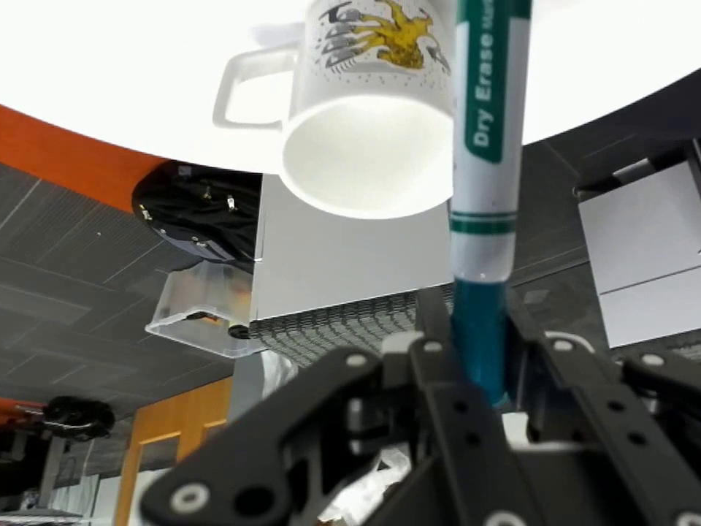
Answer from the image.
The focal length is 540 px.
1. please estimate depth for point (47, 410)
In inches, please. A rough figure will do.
~171 inches
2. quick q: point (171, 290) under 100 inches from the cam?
yes
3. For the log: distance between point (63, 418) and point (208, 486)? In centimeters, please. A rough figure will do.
~490 centimeters
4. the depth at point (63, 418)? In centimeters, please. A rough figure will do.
~429 centimeters
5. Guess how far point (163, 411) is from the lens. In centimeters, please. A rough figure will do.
~405 centimeters
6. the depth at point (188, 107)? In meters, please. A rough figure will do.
~0.35 meters
